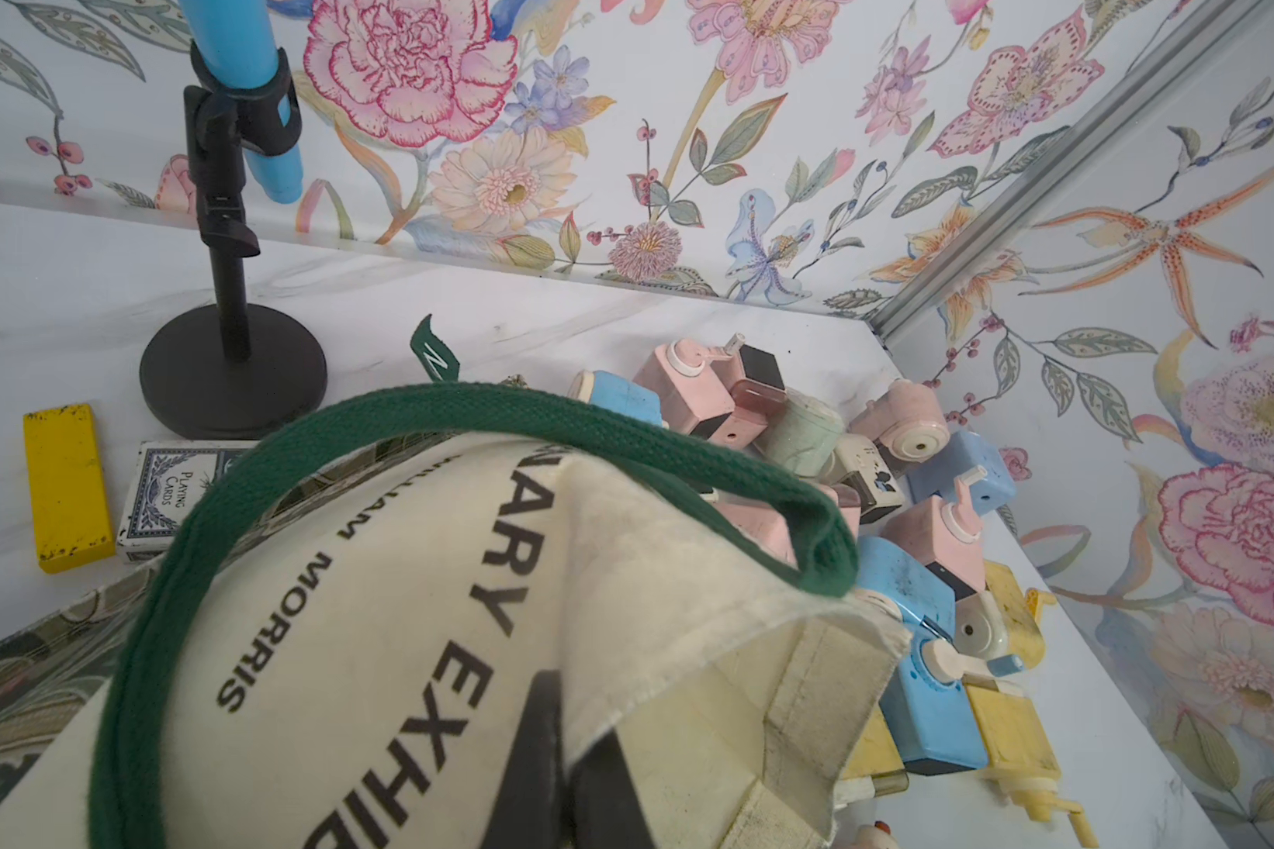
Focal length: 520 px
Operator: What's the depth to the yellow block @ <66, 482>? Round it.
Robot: 29 cm.
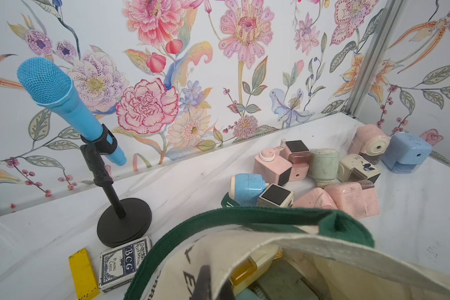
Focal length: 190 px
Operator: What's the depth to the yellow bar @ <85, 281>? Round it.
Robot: 33 cm.
